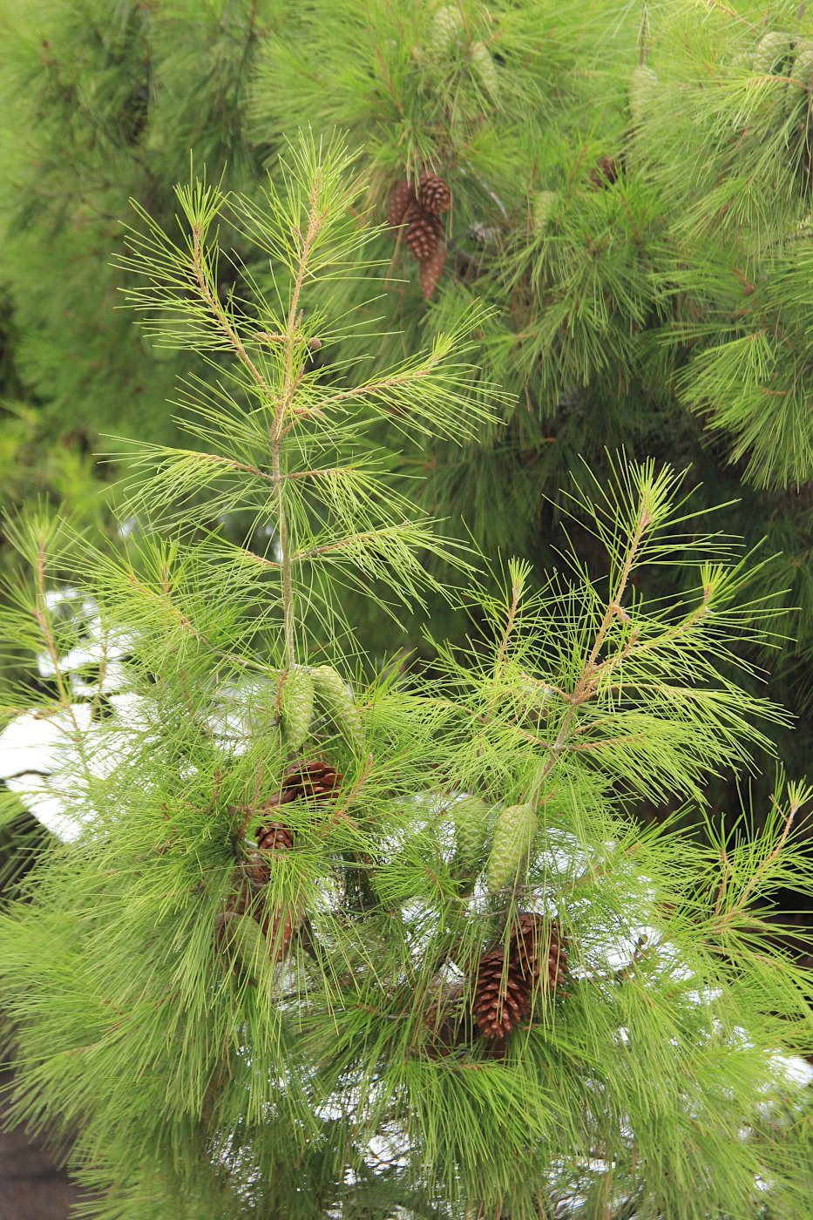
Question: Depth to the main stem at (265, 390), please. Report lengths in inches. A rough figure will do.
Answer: 46

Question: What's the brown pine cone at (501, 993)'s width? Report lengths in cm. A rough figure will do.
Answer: 4

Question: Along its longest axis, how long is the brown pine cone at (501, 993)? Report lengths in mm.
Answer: 73

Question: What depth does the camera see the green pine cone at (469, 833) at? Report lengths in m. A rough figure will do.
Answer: 1.24

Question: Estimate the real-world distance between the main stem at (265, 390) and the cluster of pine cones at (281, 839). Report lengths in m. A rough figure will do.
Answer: 0.36

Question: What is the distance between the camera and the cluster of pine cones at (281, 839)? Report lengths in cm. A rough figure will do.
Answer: 121

